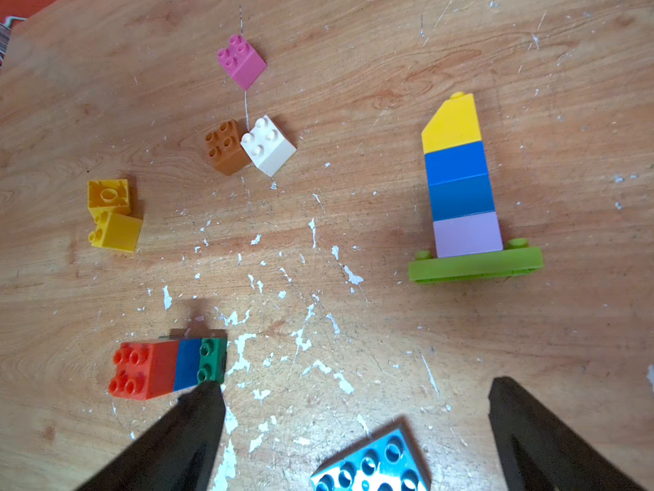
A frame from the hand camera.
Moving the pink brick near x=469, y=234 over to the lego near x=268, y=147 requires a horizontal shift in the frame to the left.
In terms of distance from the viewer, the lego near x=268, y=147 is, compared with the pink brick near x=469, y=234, farther.
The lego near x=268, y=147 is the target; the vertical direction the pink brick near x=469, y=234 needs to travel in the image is up.
